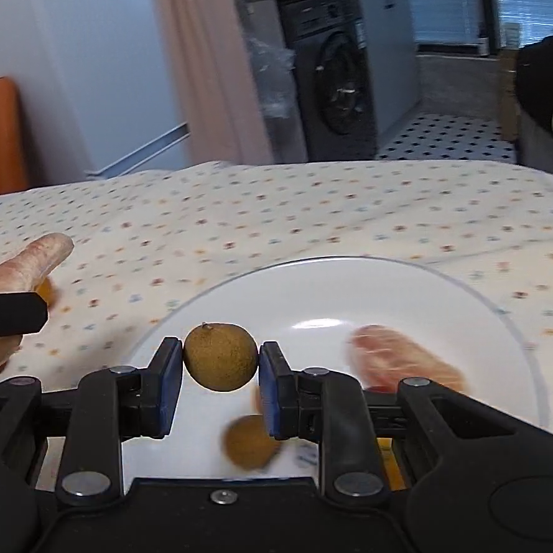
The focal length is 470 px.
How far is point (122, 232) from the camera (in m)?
0.453
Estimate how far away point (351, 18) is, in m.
1.801
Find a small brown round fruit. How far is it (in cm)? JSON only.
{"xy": [218, 351], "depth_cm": 13.7}
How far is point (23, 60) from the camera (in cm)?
104.2
